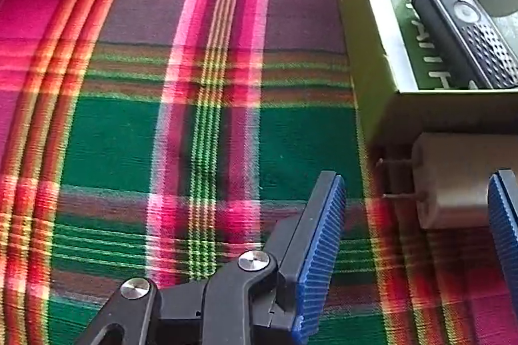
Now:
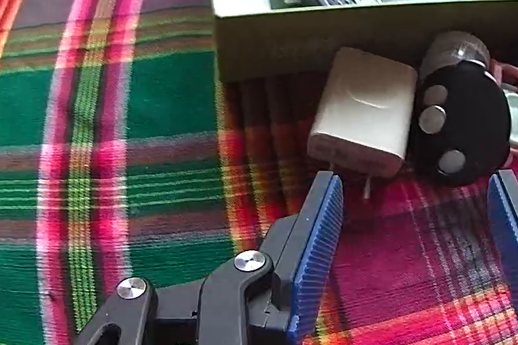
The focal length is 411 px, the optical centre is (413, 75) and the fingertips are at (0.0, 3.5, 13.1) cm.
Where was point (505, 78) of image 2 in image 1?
out of view
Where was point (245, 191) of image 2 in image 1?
[395, 264]
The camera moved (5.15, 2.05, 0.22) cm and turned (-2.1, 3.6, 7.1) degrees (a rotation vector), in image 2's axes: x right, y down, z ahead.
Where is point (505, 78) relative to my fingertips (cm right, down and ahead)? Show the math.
In image 1: out of view, so can't triangulate
Depth ≈ 17.6 cm
Right of the camera = (x - centre x) × depth / focal length = (505 - 413) × 17.6 / 411 = 3.9 cm
Down from the camera = (y - centre y) × depth / focal length = (78 - 75) × 17.6 / 411 = 0.1 cm
Offset = (right, down, depth) - fingertips = (3.9, 0.1, 17.6) - (0.0, 3.5, 13.1) = (3.9, -3.4, 4.5) cm
Would closing now pinch that exact spot? no
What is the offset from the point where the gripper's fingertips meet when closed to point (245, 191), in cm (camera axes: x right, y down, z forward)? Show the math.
In image 1: (395, 264)
Lens distortion: too large to triangulate
Depth ≈ 12.9 cm
Right of the camera ≈ -5.8 cm
Down from the camera ≈ 4.0 cm
Offset = (right, down, depth) - fingertips = (-5.8, 4.0, 12.9) - (0.0, 3.5, 13.1) = (-5.8, 0.5, -0.2) cm
Would closing now pinch that exact spot? no
